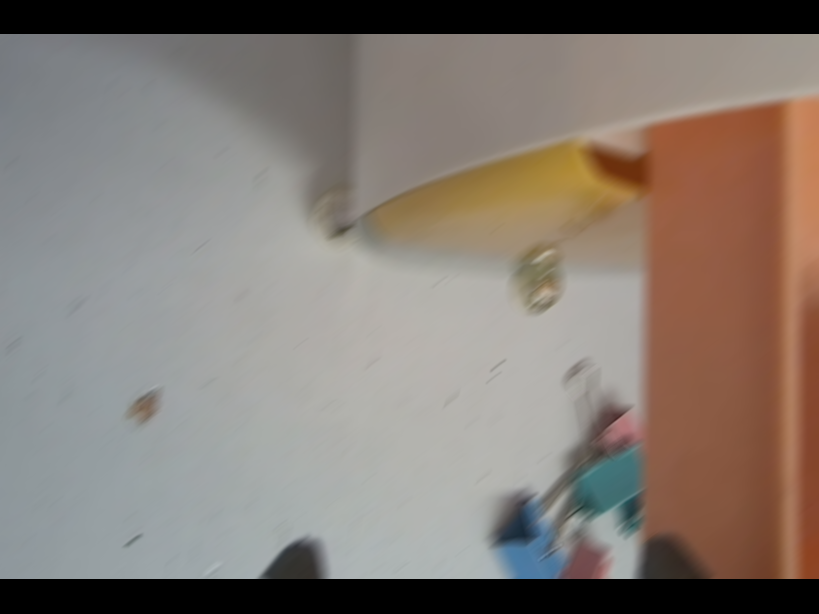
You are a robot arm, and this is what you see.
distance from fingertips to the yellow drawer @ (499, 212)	7.1 centimeters
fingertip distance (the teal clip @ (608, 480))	28.8 centimeters
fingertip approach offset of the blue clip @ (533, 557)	13.3 centimeters
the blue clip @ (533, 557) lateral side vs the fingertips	Right
